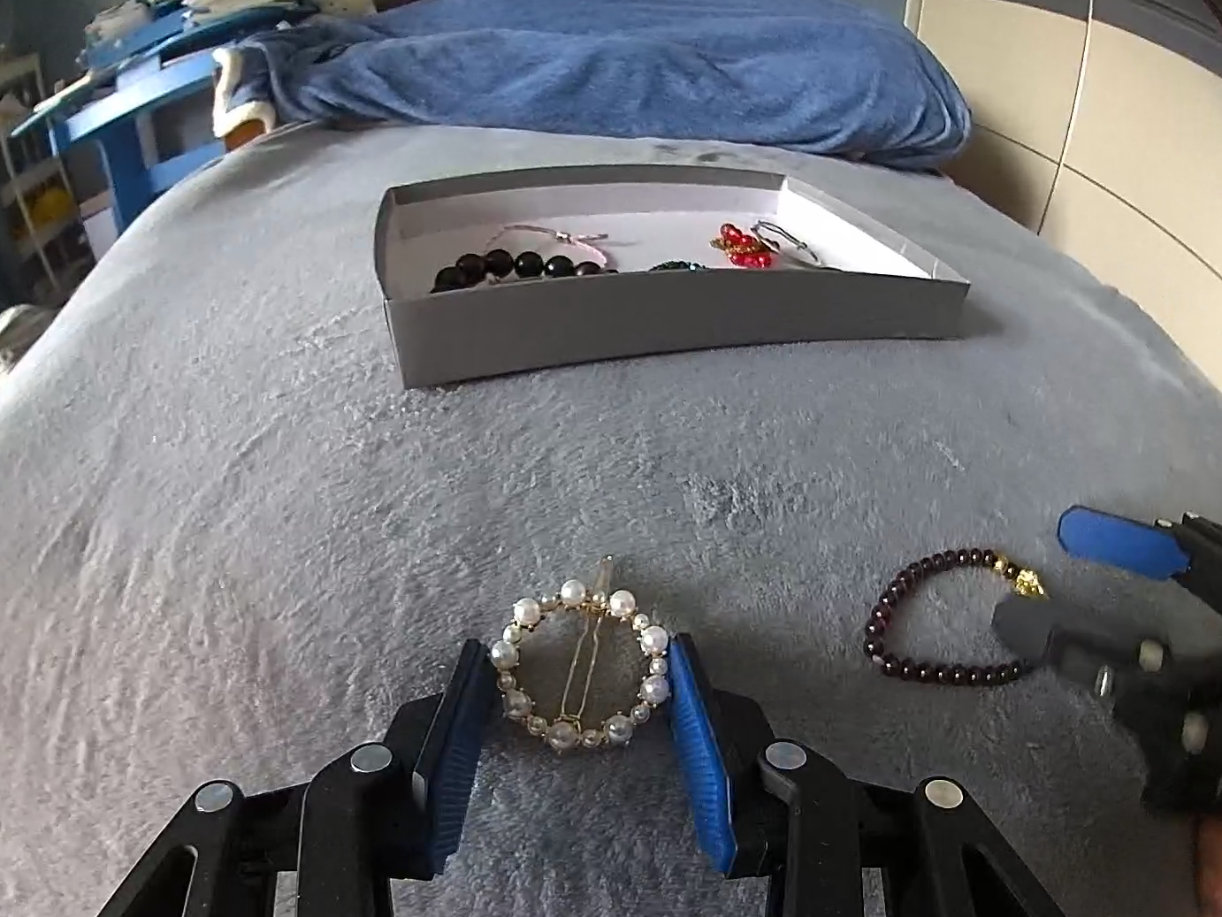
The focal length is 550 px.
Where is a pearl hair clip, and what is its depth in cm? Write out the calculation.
Position in the image: (602, 606)
Edges: (502, 706), (662, 628)
Size in pixels = sqrt((662 - 502)^2 + (706 - 628)^2) = 178 px
Real size ≈ 3.8 cm
Distance from the camera = focal length * real size / size in pixels = 550 * 3.8 / 178 = 11.7 cm
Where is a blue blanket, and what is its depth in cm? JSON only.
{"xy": [508, 74], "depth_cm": 66.9}
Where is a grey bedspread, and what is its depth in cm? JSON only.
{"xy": [199, 546], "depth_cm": 13.6}
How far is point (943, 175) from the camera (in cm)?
75.2
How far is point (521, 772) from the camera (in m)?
0.103
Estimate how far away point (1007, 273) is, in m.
0.386
